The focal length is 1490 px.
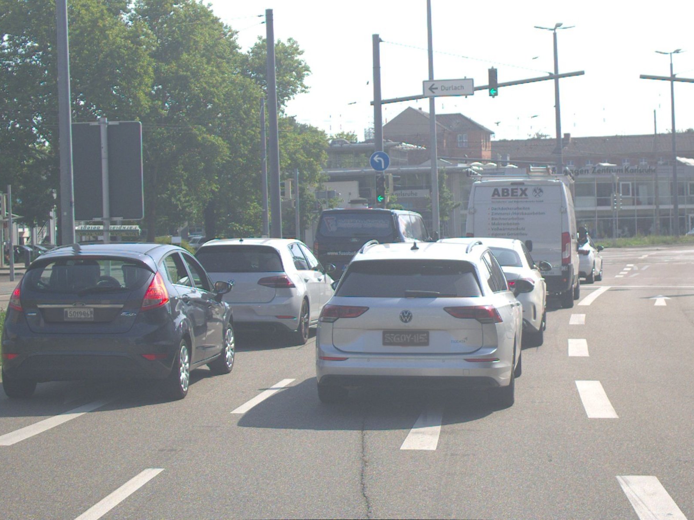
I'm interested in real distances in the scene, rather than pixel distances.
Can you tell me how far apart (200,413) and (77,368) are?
4.23 feet

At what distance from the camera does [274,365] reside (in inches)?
678

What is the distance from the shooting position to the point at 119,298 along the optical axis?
13.2m

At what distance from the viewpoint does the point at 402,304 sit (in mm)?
12251

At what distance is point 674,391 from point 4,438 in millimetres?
6647

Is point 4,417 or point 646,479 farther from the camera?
point 4,417

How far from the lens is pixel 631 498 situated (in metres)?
8.60

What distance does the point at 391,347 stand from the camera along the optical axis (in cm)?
1208

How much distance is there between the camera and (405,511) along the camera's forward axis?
8244mm

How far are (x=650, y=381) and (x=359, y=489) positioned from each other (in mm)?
7164

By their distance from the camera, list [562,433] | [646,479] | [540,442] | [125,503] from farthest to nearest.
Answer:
[562,433] > [540,442] > [646,479] > [125,503]

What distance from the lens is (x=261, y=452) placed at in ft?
34.5

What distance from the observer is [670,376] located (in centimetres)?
1585

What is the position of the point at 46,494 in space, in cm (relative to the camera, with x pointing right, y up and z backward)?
(-176, -137, -872)

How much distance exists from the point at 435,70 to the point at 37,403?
103ft

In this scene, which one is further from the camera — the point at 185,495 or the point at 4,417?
the point at 4,417

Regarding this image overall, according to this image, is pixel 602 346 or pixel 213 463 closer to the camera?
pixel 213 463

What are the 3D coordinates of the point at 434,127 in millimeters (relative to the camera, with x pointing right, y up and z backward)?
(2592, 3881, -43739)

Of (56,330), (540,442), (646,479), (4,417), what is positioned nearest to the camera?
(646,479)

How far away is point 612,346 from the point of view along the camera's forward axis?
19.7 metres

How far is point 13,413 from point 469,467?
15.2 ft

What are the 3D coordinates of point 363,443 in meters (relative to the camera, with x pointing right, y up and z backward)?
(0.12, -1.33, -10.86)

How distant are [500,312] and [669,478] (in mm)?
2956
